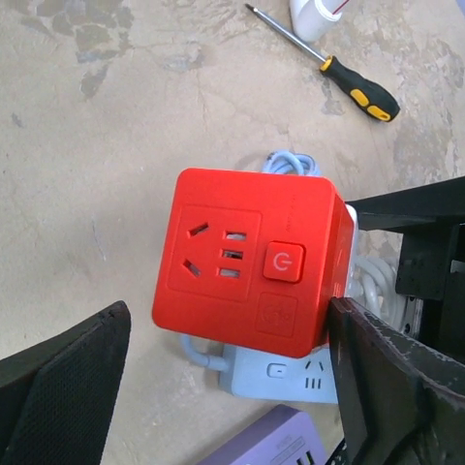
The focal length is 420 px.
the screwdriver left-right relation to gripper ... right
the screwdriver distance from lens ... 44.8cm
